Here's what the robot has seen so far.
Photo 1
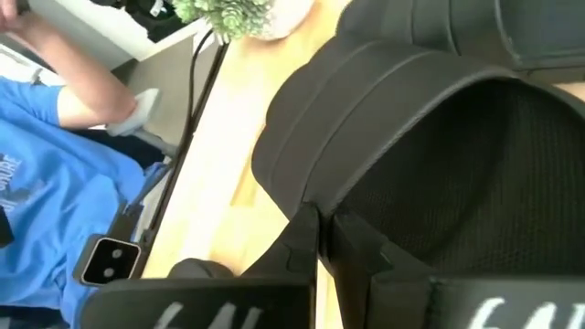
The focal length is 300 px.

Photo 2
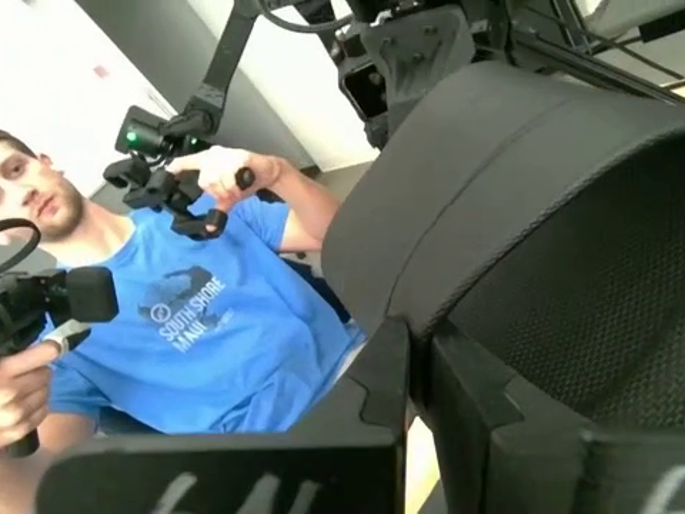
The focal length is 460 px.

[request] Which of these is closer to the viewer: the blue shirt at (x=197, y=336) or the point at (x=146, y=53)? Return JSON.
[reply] {"answer": "blue shirt at (x=197, y=336)"}
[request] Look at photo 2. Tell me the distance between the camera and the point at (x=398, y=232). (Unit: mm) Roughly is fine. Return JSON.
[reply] {"answer_mm": 120}
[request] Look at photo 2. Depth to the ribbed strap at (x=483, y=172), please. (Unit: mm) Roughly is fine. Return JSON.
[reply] {"answer_mm": 105}
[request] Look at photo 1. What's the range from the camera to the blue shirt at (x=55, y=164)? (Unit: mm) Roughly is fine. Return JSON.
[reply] {"answer_mm": 749}
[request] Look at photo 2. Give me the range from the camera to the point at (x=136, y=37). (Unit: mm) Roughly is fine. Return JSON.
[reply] {"answer_mm": 3004}
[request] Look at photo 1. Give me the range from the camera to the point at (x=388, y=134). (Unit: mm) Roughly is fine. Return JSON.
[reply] {"answer_mm": 97}
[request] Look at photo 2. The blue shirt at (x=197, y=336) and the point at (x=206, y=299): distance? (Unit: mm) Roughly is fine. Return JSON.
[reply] {"answer_mm": 83}
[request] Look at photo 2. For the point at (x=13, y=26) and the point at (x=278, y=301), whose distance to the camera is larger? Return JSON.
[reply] {"answer": "point at (x=13, y=26)"}
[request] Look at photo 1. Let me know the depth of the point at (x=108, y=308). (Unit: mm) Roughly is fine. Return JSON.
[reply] {"answer_mm": 36}
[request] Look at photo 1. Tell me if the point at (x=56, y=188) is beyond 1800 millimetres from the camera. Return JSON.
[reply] {"answer": false}
